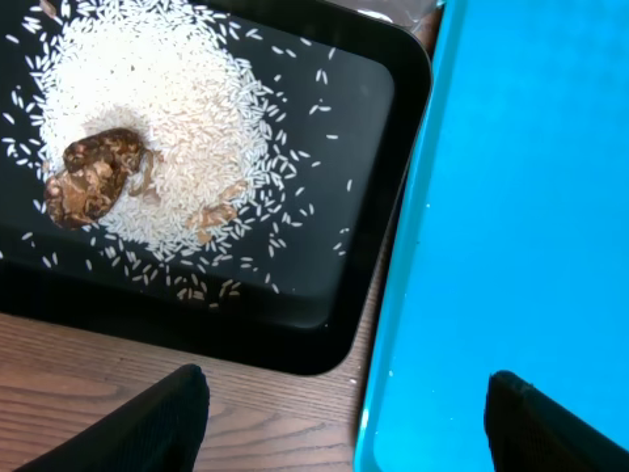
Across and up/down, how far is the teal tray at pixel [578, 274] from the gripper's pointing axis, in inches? 5.9 in to the right / 2.9 in down
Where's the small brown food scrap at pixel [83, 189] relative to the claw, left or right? left
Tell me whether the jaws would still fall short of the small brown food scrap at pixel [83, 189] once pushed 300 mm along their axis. no
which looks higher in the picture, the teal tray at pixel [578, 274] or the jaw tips the teal tray at pixel [578, 274]
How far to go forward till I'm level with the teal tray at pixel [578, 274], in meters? 0.169 m
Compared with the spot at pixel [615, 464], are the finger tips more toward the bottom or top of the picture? top
